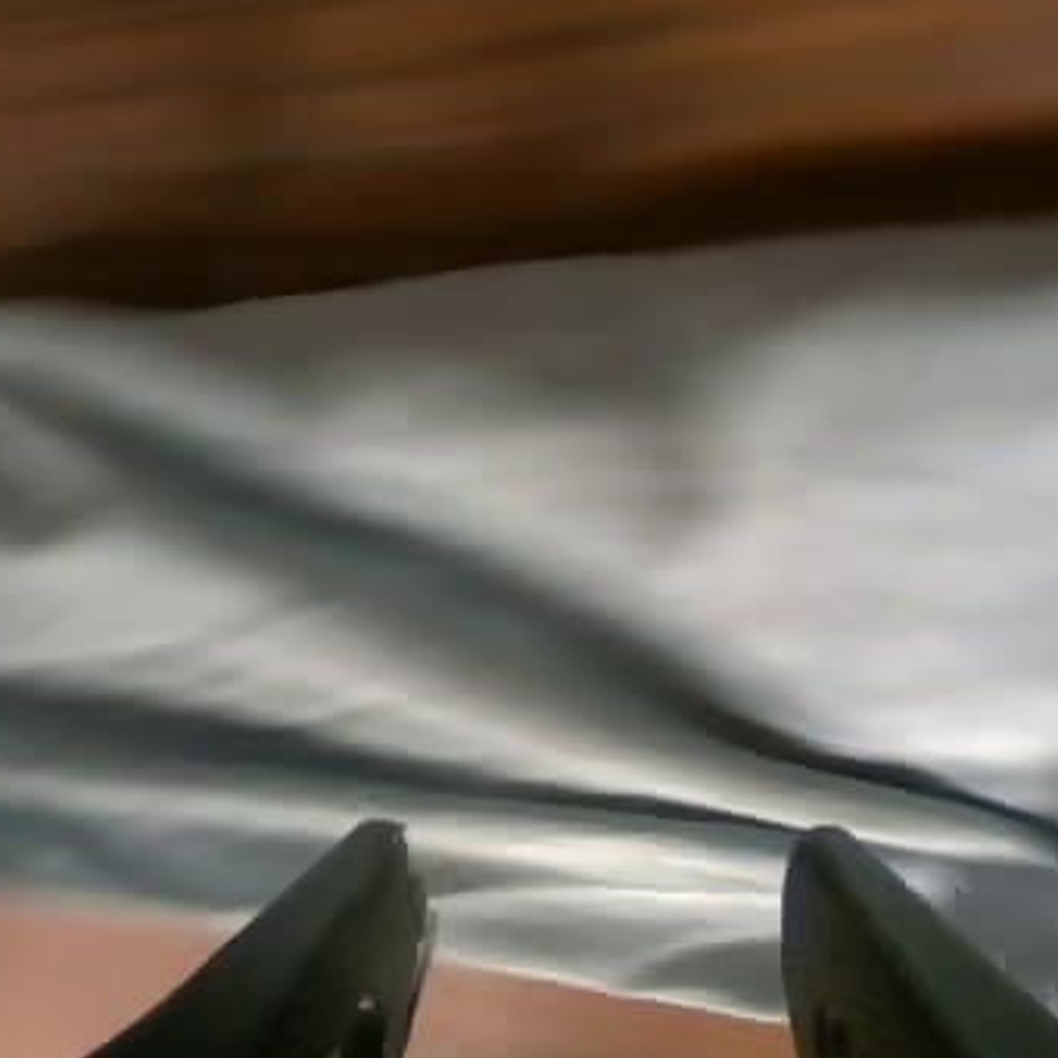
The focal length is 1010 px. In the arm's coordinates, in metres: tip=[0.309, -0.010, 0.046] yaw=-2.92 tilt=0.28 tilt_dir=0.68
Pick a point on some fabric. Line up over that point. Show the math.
Fabric: pixel (617, 564)
Going straight down, the gripper lands at: (701, 549)
Gap right in the picture: about -0.011 m
Gap up in the picture: about -0.005 m
Picture right, in the arm's axes = (cos(yaw), sin(yaw)) = (cos(-2.92), sin(-2.92)) = (-0.976, -0.220)
Picture up, in the arm's axes = (-sin(yaw), cos(yaw)) = (0.220, -0.976)
Move = gap right * picture right + gap up * picture up = -0.011 * (-0.976, -0.220) + (-0.005) * (0.220, -0.976) = (0.010, 0.007) m
Goal = tip + move = (0.309, -0.010) + (0.010, 0.007) = (0.319, -0.003) m
Distance to move = sqrt(0.010^2 + 0.007^2) = 0.012 m
Lined up before moving (within 0.02 m)? 0.012 < 0.02, so yes
